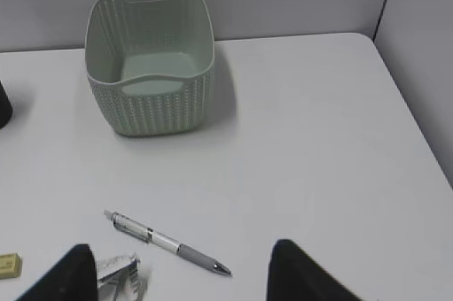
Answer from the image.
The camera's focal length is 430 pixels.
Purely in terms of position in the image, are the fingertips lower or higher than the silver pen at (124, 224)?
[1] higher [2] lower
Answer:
[2]
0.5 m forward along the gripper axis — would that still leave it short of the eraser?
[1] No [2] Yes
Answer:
[1]
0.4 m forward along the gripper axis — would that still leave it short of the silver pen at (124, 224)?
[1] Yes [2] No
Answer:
[2]
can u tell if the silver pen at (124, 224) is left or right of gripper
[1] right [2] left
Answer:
[2]
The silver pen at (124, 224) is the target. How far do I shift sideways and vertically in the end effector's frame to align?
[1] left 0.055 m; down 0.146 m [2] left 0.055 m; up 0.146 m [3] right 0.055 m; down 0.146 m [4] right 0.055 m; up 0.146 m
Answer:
[1]
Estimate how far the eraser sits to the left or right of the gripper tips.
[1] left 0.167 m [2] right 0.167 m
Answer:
[1]
